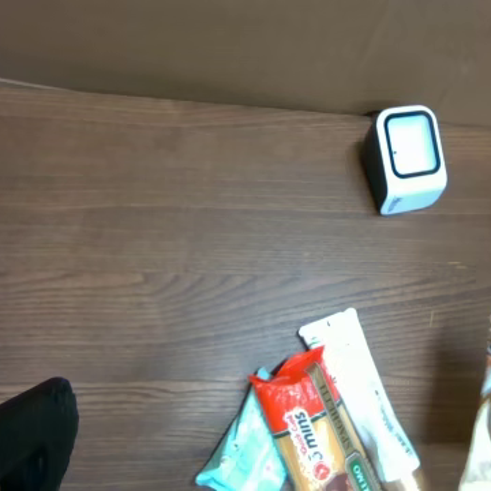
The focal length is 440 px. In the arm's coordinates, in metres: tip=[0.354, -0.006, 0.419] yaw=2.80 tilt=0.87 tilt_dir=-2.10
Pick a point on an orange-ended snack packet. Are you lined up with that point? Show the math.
Orange-ended snack packet: pixel (318, 442)
Spot straight below the gripper: (215, 422)
Error right in the image ≈ 0.103 m
Error up in the image ≈ -0.019 m
Image right, in the arm's axes = (cos(yaw), sin(yaw)) = (cos(2.80), sin(2.80)) = (-0.942, 0.335)
Image up, in the arm's axes = (-sin(yaw), cos(yaw)) = (-0.335, -0.942)
Move = error right × image right + error up × image up = 0.103 × (-0.942, 0.335) + (-0.019) × (-0.335, -0.942) = (-0.091, 0.052) m
New position = tip + move = (0.354, -0.006) + (-0.091, 0.052) = (0.263, 0.046) m
Distance to move = √((-0.091)² + 0.052²) = 0.105 m
Lined up (within 0.02 m)? 0.105 ≥ 0.02, so no
